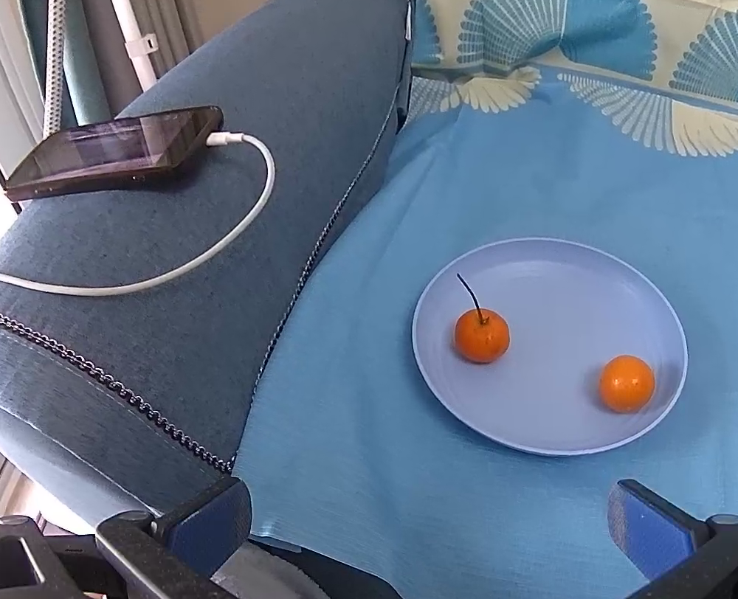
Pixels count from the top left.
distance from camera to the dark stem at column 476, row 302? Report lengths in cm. 39.5 cm
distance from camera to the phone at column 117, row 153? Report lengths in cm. 31.6 cm
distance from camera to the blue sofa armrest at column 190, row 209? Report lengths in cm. 30.5 cm
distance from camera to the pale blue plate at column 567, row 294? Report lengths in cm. 39.7 cm
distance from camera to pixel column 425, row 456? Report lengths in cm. 32.1 cm
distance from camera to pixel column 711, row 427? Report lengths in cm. 31.1 cm
